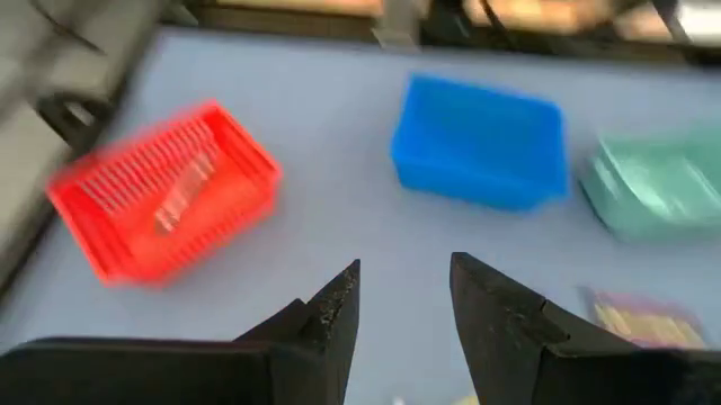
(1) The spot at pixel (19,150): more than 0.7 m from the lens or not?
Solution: No
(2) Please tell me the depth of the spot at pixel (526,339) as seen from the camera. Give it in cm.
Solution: 6.2 cm
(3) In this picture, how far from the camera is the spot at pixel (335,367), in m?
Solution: 0.067 m
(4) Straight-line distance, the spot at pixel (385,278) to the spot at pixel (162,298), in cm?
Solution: 18.5 cm
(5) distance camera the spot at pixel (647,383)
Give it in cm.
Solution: 3.9 cm
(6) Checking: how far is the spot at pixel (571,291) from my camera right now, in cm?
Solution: 31.3 cm
